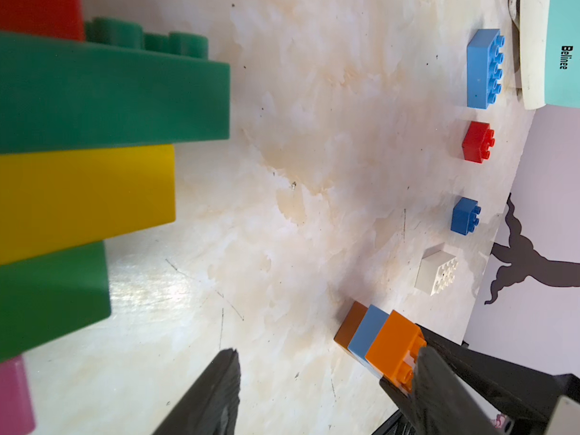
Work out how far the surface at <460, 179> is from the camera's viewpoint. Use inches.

About 13.8 inches.

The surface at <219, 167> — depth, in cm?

About 12.3 centimeters.

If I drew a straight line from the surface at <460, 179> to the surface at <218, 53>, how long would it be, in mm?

About 330 millimeters.

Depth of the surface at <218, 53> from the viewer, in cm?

About 10.8 centimeters.

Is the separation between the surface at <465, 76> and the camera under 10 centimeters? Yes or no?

No.

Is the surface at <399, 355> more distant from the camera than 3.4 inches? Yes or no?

Yes.

